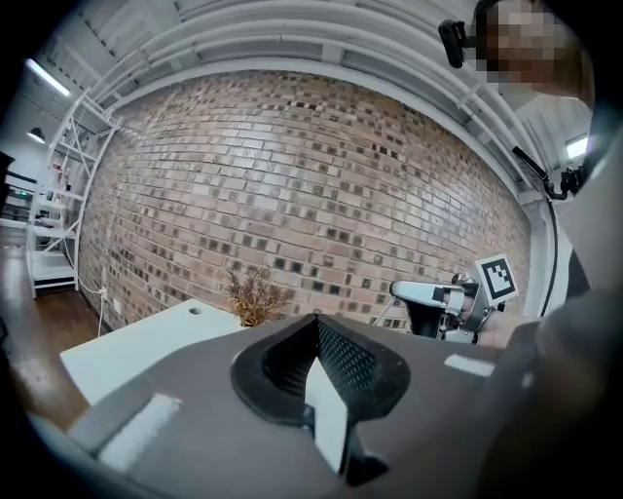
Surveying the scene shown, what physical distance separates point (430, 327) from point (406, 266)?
22.33 inches

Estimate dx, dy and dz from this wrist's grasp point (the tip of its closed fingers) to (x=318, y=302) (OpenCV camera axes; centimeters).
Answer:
(1.7, 19.8, 52.4)

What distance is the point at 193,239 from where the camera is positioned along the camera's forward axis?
1.961ft

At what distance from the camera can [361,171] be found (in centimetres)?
67.5

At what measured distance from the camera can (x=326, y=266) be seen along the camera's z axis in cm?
64.3

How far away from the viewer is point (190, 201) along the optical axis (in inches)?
23.70

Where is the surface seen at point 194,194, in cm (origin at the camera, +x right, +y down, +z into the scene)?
(-60.5, -26.5, 60.5)

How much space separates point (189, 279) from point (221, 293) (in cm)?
19.3

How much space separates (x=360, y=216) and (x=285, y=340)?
0.665 metres

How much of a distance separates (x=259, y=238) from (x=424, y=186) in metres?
0.948

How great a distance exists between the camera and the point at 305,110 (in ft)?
2.195

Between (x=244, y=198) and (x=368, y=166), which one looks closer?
(x=244, y=198)

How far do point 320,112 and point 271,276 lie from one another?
936 mm

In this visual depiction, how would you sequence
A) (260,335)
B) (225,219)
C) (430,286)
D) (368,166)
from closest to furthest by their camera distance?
(260,335) → (430,286) → (225,219) → (368,166)

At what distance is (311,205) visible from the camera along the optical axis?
0.648 m

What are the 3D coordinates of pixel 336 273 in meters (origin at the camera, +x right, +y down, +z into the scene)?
(0.103, 0.120, 0.645)

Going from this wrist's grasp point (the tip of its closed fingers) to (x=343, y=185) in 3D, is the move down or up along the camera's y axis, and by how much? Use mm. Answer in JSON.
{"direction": "up", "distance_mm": 344}

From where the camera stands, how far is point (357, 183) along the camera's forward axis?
67.0cm

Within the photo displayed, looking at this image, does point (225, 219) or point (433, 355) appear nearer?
point (433, 355)

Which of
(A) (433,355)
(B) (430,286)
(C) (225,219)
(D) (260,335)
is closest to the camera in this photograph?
(A) (433,355)

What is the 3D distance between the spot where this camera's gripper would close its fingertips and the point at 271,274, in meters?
0.552

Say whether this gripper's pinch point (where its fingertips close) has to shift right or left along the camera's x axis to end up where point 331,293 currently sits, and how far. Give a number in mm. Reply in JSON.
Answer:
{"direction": "right", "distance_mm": 74}

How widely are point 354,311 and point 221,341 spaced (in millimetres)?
679

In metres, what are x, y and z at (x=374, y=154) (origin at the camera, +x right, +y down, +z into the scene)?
(0.330, -0.498, 0.686)

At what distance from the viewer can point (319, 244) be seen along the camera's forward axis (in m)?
0.644

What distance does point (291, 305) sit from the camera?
24.58 inches
